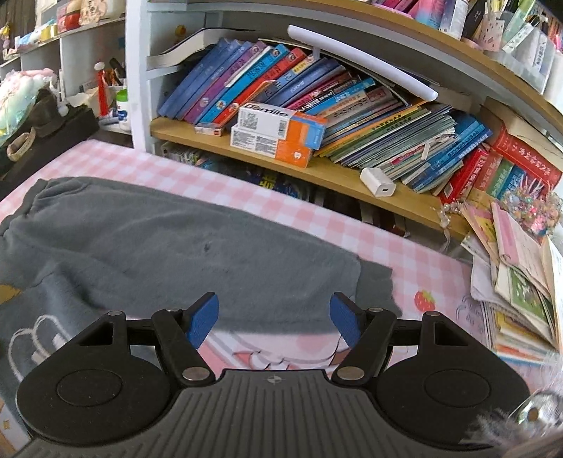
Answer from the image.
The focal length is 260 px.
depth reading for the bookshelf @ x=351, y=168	46.0 centimeters
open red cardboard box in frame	No
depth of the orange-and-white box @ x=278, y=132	40.8 centimeters
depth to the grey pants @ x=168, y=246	31.3 centimeters
